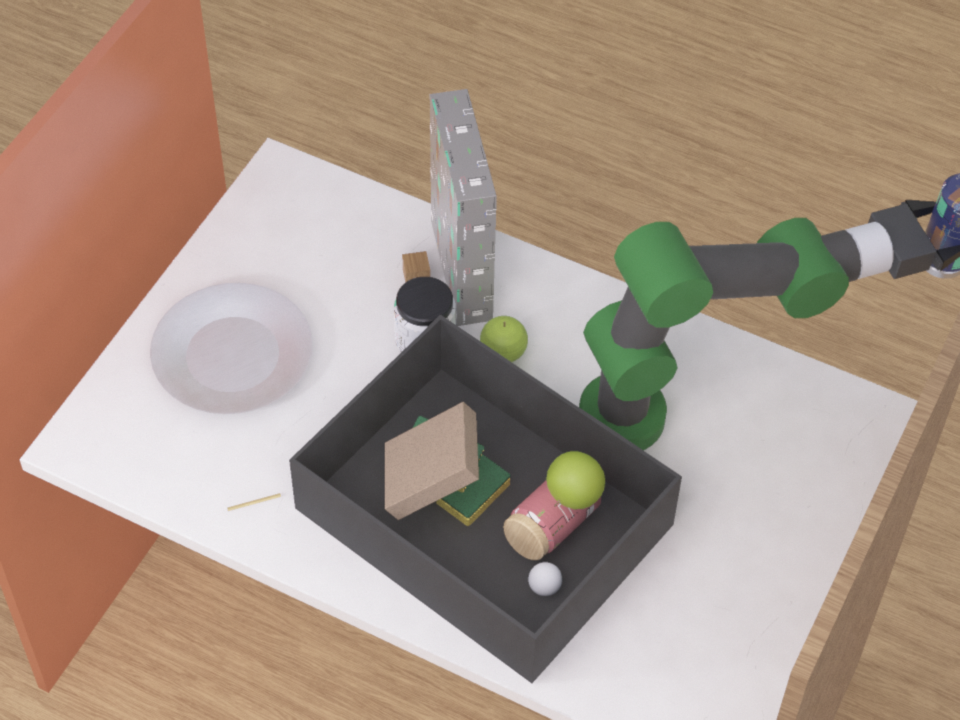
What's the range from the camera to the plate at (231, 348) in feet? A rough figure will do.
9ft
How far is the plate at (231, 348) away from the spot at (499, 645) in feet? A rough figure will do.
2ft
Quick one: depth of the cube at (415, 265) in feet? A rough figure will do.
9ft
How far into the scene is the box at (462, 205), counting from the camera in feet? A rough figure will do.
9ft
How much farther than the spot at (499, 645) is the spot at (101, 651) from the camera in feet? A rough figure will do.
3ft
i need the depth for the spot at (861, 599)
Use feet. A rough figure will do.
8ft
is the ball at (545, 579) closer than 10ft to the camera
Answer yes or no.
yes
